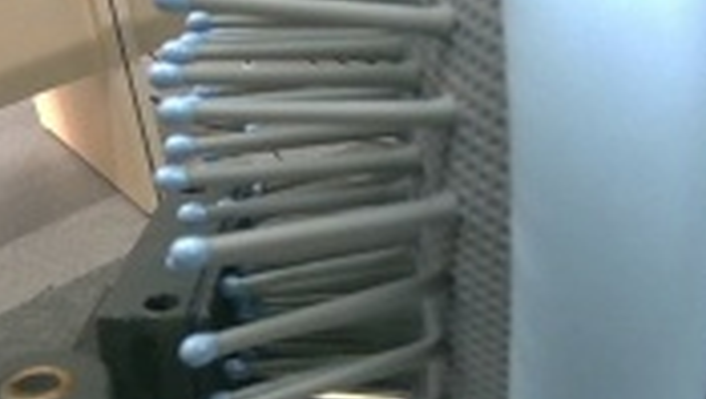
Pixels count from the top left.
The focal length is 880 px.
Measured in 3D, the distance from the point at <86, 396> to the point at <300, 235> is 2.2cm.
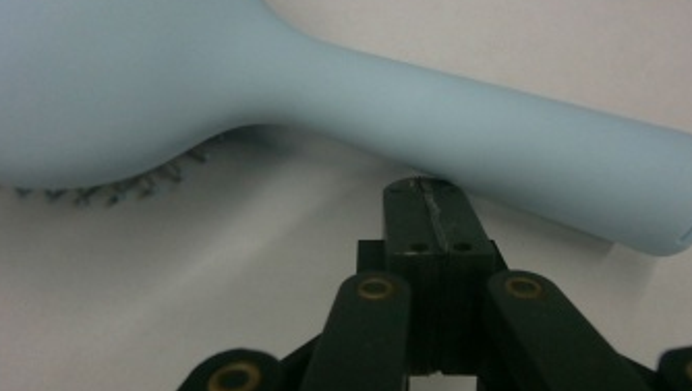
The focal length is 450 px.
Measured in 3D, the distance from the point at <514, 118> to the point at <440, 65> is 4.6cm.
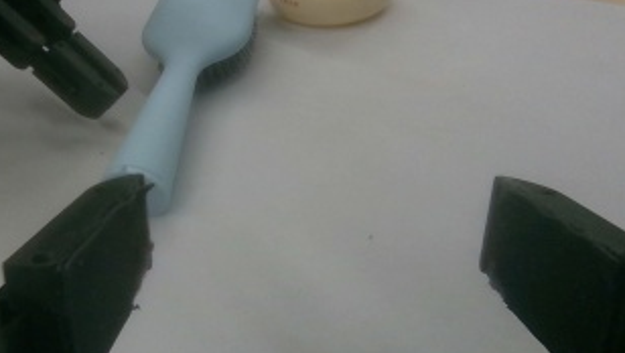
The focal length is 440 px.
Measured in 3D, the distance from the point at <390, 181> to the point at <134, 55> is 21.7cm.
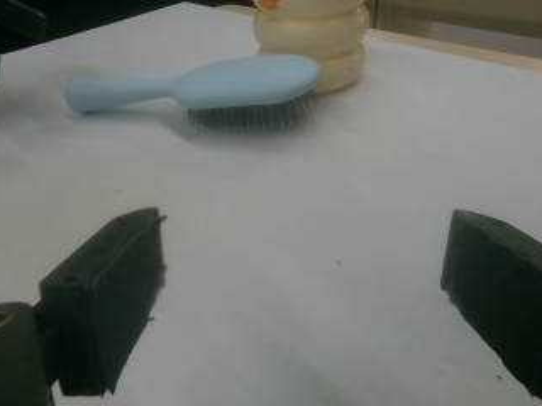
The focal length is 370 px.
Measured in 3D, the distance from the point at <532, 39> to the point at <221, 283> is 170.7cm.
